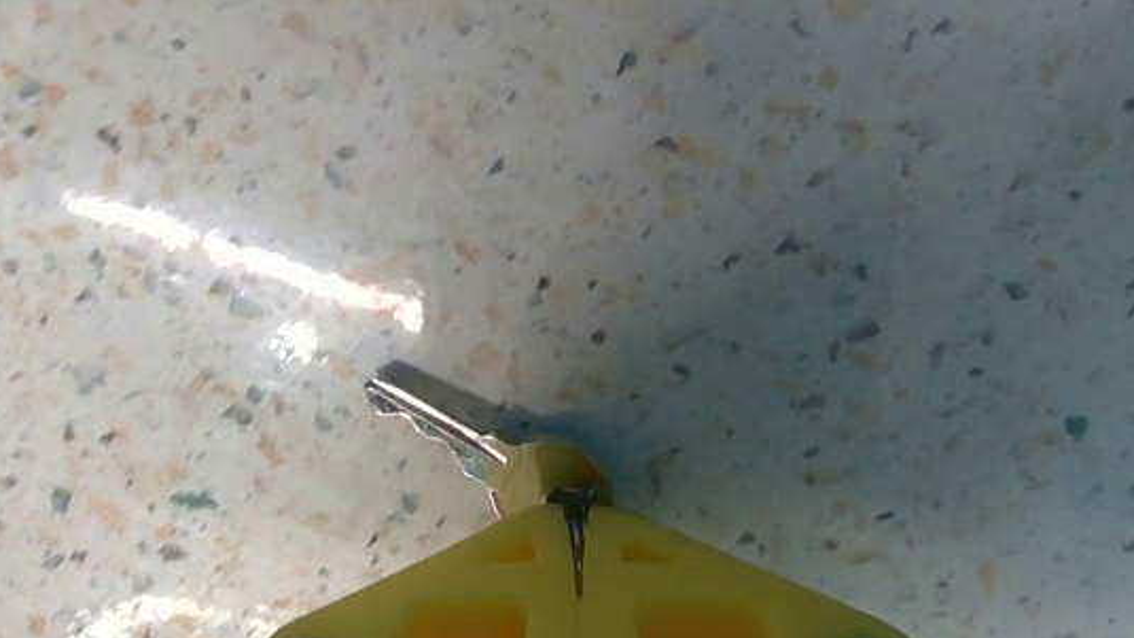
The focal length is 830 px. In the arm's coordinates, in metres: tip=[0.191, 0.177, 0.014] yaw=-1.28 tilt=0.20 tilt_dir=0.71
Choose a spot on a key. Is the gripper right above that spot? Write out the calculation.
Key: pixel (435, 416)
Spot straight below the gripper: (585, 521)
Offset right in the image ≈ -0.017 m
Offset up in the image ≈ 0.013 m
Image right, in the arm's axes = (cos(yaw), sin(yaw)) = (cos(-1.28), sin(-1.28)) = (0.287, -0.958)
Image up, in the arm's axes = (-sin(yaw), cos(yaw)) = (0.958, 0.287)
Move = offset right · image right + offset up · image up = -0.017 · (0.287, -0.958) + 0.013 · (0.958, 0.287) = (0.008, 0.020) m
Goal = tip + move = (0.191, 0.177) + (0.008, 0.020) = (0.199, 0.197) m
Distance to move = √(0.008² + 0.020²) = 0.022 m
Lined up (within 0.02 m)? 0.022 ≥ 0.02, so no
